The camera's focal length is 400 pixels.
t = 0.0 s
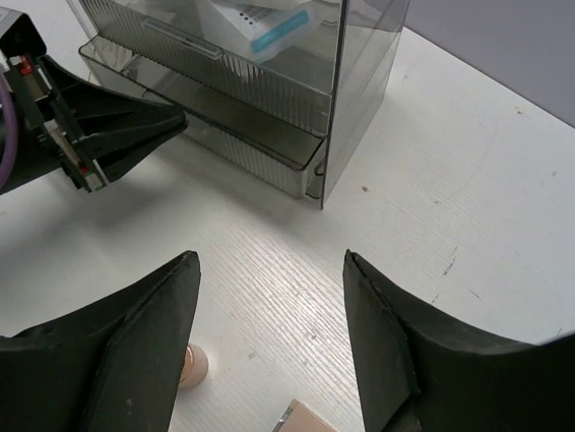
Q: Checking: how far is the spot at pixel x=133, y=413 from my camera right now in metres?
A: 0.086 m.
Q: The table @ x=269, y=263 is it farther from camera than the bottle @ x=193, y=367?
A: Yep.
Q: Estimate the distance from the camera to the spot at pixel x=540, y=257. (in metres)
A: 0.377 m.
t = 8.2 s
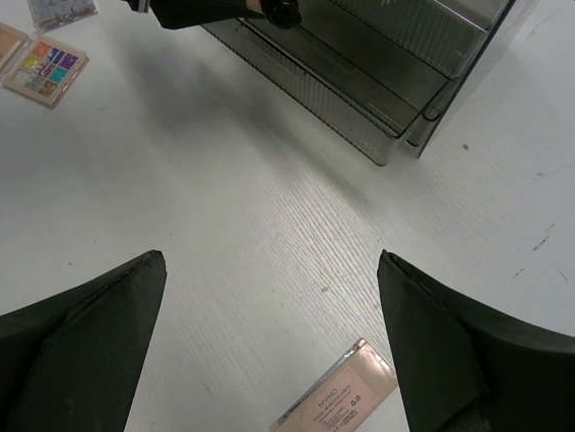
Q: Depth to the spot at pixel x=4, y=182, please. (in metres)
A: 0.398 m.
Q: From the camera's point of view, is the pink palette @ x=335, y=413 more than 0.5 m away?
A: Nope.
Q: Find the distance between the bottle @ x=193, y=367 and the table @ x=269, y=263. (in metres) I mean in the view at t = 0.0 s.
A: 0.120 m.
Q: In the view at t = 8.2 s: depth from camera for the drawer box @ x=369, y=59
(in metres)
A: 0.357 m.
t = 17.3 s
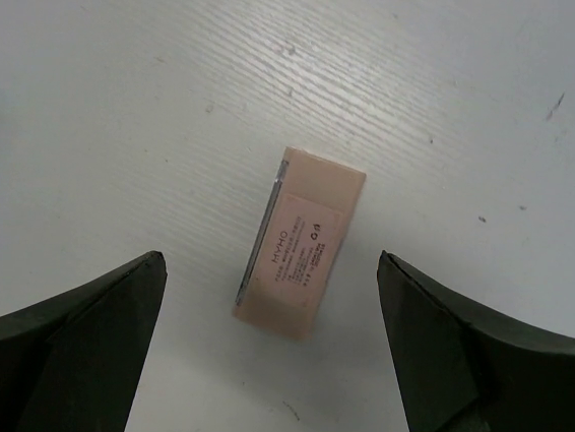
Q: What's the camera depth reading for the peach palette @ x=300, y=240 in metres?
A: 0.223 m.
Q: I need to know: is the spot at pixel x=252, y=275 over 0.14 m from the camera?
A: Yep.
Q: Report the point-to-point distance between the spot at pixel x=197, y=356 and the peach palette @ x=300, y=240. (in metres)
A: 0.102 m.
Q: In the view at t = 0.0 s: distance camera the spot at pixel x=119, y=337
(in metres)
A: 0.079 m.
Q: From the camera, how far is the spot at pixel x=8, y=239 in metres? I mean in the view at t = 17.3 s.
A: 0.253 m.
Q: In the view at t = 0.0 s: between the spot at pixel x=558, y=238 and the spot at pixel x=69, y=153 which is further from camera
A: The spot at pixel x=558, y=238.
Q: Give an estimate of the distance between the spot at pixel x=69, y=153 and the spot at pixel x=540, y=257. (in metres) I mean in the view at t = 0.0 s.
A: 0.418 m.
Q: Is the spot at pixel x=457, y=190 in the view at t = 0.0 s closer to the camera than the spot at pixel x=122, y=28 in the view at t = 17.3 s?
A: Nope.
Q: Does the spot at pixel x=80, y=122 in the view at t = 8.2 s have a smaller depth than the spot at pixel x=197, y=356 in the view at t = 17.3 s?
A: Nope.
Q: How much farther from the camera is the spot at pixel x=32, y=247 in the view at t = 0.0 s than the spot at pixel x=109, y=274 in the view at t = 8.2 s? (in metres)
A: 0.281 m.
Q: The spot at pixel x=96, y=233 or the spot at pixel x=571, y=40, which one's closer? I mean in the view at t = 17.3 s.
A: The spot at pixel x=571, y=40.
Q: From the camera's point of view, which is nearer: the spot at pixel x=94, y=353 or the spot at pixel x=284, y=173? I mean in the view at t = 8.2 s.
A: The spot at pixel x=94, y=353.
